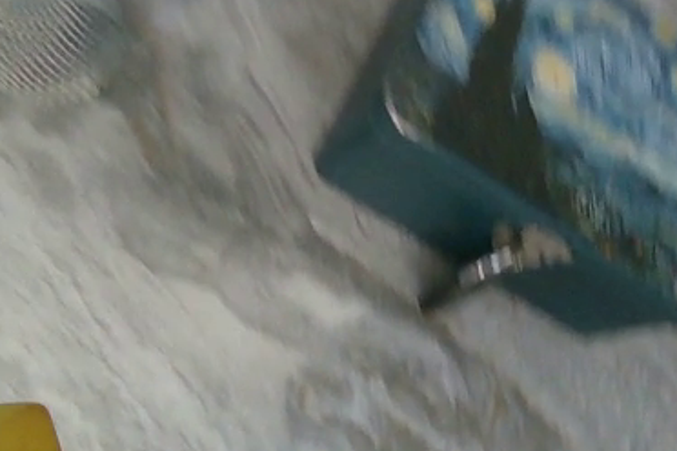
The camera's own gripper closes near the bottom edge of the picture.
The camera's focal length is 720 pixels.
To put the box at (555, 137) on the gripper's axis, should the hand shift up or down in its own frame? Down.
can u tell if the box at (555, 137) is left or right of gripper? Right.
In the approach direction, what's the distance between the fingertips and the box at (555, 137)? Approximately 189 millimeters.
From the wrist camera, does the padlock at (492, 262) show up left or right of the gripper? Right.
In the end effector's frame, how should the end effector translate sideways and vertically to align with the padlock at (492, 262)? Right by 33 millimeters, down by 84 millimeters.
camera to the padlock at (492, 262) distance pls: Approximately 286 millimeters.
